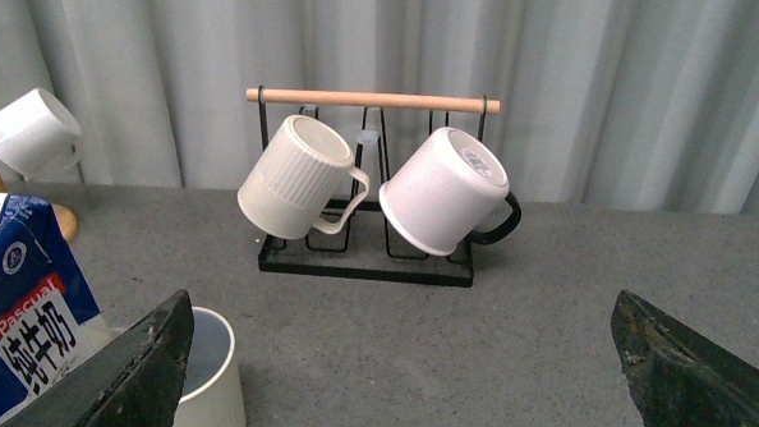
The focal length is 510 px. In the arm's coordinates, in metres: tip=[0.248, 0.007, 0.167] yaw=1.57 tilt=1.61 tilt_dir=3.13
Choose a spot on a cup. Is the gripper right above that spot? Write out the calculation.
Cup: pixel (203, 407)
Going straight down, the gripper lands: below the picture
Error right in the picture ≈ -0.102 m
Error up in the picture ≈ 0.131 m
Picture right, in the arm's axes = (cos(yaw), sin(yaw)) = (cos(1.57), sin(1.57)) = (0.001, 1.000)
Picture up, in the arm's axes = (-sin(yaw), cos(yaw)) = (-1.000, 0.001)
Move = error right × picture right + error up × picture up = -0.102 × (0.001, 1.000) + 0.131 × (-1.000, 0.001) = (-0.131, -0.102) m
Goal = tip + move = (0.248, 0.007) + (-0.131, -0.102) = (0.117, -0.095) m
Distance to move = √((-0.131)² + (-0.102)²) = 0.166 m
Lined up (within 0.02 m)? 0.166 ≥ 0.02, so no
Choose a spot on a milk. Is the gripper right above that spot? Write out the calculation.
Milk: pixel (5, 311)
Going straight down, the gripper lands: below the picture
Error right in the picture ≈ -0.159 m
Error up in the picture ≈ 0.090 m
Picture right, in the arm's axes = (cos(yaw), sin(yaw)) = (cos(1.57), sin(1.57)) = (0.001, 1.000)
Picture up, in the arm's axes = (-sin(yaw), cos(yaw)) = (-1.000, 0.001)
Move = error right × picture right + error up × picture up = -0.159 × (0.001, 1.000) + 0.090 × (-1.000, 0.001) = (-0.090, -0.159) m
Goal = tip + move = (0.248, 0.007) + (-0.090, -0.159) = (0.158, -0.152) m
Distance to move = √((-0.090)² + (-0.159)²) = 0.183 m
Lined up (within 0.02 m)? 0.183 ≥ 0.02, so no
